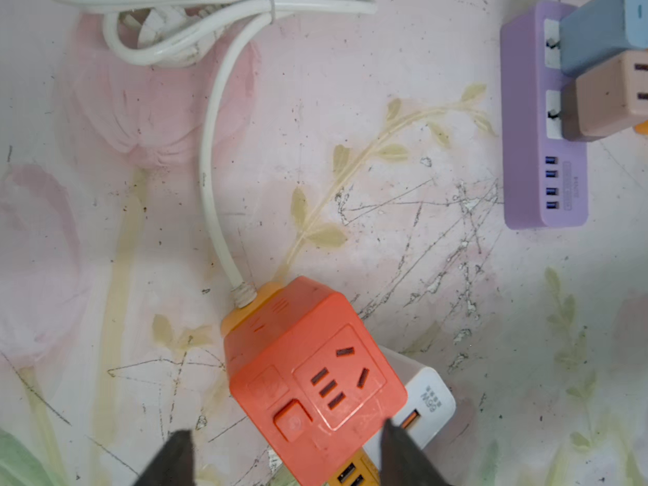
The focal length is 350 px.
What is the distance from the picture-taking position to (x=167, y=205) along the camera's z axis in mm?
208

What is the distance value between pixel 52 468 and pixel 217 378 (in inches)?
3.98

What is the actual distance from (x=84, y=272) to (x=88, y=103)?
0.304 feet

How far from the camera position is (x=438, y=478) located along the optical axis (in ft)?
0.250

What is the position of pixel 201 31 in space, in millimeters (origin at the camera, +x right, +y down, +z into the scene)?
(-74, -118, 204)

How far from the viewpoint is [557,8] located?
285mm

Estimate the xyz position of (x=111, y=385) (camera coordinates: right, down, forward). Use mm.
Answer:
(-126, 80, 193)

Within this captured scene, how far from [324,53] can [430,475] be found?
244mm

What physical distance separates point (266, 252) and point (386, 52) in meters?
0.164

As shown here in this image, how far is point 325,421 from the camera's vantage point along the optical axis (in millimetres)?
147

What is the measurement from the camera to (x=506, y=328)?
301mm

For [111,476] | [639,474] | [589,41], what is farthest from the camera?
[639,474]

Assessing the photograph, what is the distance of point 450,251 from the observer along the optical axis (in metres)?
0.283

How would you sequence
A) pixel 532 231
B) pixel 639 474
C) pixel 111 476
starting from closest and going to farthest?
pixel 111 476, pixel 532 231, pixel 639 474

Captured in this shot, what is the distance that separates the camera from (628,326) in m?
0.351

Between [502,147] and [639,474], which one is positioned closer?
[502,147]

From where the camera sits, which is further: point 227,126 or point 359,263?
point 359,263

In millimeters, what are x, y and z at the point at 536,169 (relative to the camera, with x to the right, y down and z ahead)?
(155, -50, 278)

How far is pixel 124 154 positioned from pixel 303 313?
144mm

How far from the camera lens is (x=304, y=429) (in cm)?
14.4

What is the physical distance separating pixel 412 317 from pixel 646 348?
0.836ft

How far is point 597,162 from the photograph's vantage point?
34.2 centimetres

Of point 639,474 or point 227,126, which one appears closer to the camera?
point 227,126
